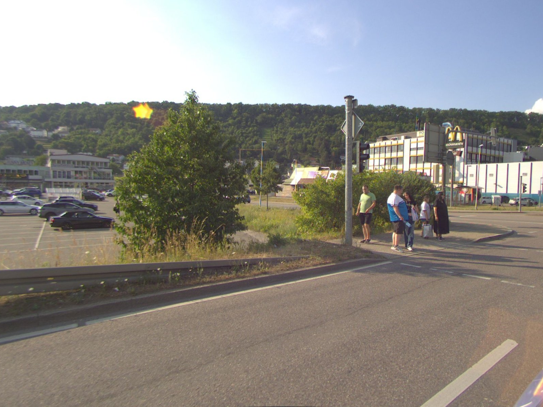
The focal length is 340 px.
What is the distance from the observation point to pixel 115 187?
9.50m

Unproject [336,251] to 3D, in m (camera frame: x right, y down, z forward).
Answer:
(1.55, 1.09, 7.99)

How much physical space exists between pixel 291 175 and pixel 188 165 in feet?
226

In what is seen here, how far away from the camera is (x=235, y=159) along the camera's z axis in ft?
32.3

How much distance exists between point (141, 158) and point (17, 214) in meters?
36.9

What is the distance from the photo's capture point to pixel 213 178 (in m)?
10.0

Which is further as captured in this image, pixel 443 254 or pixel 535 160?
pixel 535 160

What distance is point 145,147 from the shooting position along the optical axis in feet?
29.5

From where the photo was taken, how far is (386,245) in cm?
983

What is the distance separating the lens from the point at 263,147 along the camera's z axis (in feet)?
132

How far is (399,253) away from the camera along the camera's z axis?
8.78 m

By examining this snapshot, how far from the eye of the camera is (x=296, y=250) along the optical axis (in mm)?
7765

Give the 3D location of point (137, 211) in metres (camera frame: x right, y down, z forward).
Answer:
(-4.22, 0.25, 10.83)

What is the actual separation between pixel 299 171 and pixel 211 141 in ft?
220

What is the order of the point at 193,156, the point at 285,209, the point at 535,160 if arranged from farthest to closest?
the point at 535,160 → the point at 285,209 → the point at 193,156

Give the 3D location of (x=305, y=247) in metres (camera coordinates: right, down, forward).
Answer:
(0.87, 1.10, 8.70)

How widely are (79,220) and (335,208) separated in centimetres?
2191

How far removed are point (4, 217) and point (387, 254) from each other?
37.3 m

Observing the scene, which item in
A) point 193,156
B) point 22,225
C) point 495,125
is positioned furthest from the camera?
point 22,225

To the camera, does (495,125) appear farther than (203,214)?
Yes

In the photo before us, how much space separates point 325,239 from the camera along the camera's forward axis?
9.99 meters

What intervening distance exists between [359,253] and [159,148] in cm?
603

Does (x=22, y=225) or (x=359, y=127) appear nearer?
(x=359, y=127)
